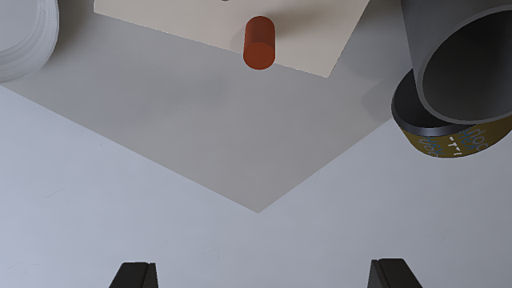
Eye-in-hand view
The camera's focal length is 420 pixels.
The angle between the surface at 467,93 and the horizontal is 83°.
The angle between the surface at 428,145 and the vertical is 49°.
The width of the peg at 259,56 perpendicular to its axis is 18 mm.
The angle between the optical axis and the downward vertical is 45°.
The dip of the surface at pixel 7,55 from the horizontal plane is 36°.
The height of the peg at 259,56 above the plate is 30 mm.
